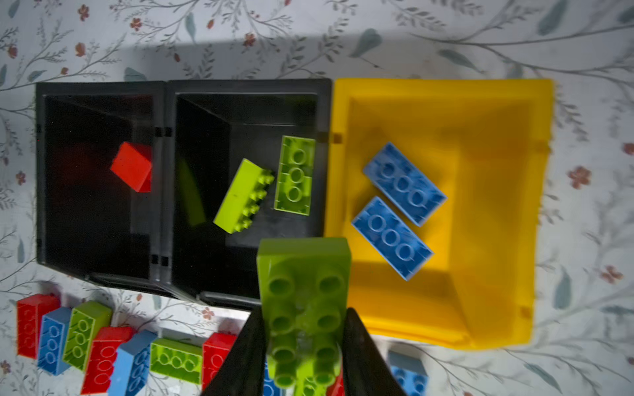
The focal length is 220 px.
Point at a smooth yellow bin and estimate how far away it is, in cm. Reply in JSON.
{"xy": [470, 129], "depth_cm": 17.9}
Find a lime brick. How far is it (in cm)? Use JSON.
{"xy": [302, 266], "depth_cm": 7.2}
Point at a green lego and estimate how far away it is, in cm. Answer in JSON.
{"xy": [294, 174], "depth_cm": 19.5}
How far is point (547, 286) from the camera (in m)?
0.19
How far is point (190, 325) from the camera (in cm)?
25.1
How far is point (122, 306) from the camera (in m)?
0.27
